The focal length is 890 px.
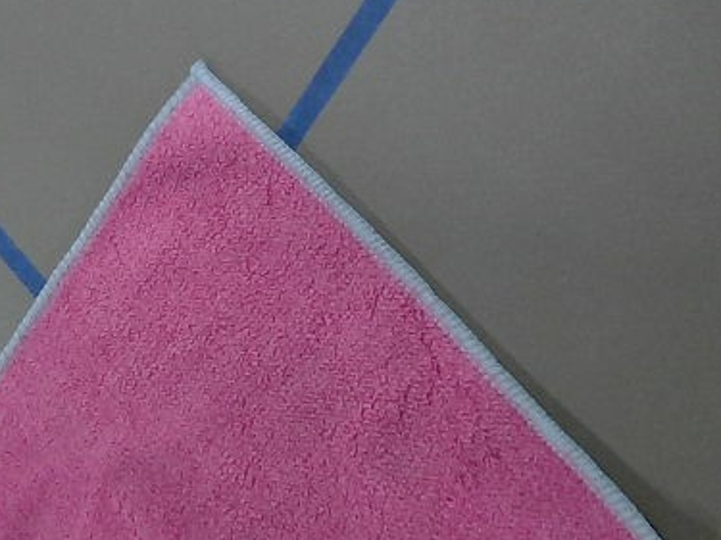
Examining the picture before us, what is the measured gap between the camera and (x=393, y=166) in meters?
0.29

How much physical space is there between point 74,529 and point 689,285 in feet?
0.84

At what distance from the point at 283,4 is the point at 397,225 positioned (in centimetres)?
9.1

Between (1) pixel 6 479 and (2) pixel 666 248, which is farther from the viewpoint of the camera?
(1) pixel 6 479

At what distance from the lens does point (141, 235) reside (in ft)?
1.13

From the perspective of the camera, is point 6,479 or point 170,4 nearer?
point 170,4

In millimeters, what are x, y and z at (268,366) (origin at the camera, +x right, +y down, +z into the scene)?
(-33, 34, 312)

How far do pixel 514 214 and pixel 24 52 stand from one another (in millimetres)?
232

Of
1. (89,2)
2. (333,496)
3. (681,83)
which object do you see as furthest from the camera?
(89,2)

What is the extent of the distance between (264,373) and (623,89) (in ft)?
0.49

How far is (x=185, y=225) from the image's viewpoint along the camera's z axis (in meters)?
0.33

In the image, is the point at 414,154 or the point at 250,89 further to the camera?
the point at 250,89

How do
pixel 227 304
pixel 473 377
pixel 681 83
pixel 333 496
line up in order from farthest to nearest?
pixel 227 304
pixel 333 496
pixel 473 377
pixel 681 83

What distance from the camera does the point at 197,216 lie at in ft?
1.08

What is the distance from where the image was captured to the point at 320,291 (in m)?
0.30

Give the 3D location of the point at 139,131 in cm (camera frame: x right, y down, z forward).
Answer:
(-8.7, -5.5, 34.8)

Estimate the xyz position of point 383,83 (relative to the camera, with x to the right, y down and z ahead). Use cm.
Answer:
(0.7, -6.2, 29.7)

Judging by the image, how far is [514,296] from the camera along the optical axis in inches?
10.80

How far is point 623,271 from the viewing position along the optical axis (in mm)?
260

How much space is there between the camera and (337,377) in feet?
0.98

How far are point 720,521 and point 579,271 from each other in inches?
3.10

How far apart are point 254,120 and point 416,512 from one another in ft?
0.48

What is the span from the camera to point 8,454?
378 millimetres
